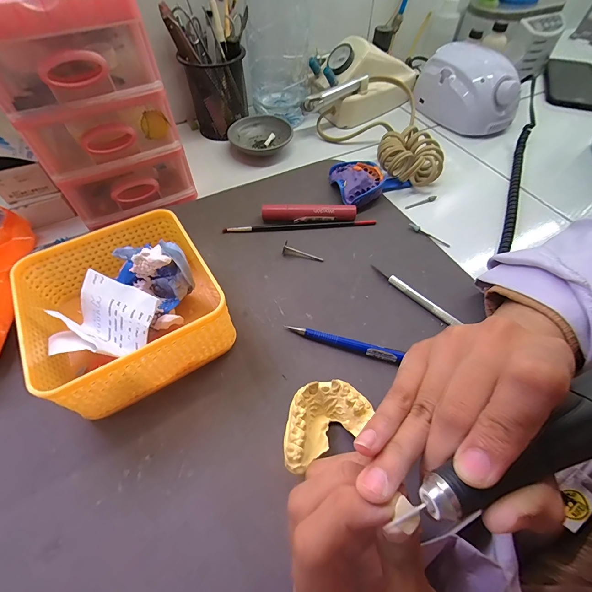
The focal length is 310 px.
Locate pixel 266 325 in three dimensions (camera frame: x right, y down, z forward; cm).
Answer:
(-2.7, 2.7, 28.4)

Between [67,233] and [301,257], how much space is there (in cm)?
27.1

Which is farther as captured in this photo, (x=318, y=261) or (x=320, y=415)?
(x=318, y=261)

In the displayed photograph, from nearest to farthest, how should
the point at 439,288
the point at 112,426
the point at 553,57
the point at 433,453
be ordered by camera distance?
1. the point at 433,453
2. the point at 112,426
3. the point at 439,288
4. the point at 553,57

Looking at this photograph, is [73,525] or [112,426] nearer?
[73,525]

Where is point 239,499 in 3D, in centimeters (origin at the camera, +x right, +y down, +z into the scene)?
(-3.7, 13.5, 20.5)

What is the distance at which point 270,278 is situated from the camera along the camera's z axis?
0.316 metres

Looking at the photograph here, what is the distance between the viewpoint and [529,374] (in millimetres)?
102

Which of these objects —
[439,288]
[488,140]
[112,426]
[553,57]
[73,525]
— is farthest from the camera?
[553,57]

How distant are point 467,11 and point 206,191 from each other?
1.866 feet

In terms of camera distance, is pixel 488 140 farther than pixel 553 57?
No

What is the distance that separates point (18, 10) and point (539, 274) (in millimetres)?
425

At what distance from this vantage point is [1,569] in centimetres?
18.8

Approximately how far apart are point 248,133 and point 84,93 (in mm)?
221

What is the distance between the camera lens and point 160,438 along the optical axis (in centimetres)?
23.1

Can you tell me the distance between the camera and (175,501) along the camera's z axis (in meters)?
0.207

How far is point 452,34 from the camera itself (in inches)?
22.06

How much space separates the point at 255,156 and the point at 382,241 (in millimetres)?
226

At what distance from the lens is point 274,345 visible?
273 millimetres

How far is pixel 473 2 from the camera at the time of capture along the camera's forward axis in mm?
537

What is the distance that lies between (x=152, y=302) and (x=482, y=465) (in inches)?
8.87

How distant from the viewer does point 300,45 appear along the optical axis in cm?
41.3

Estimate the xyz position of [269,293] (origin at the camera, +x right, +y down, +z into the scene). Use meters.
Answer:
(-0.026, -0.003, 0.304)
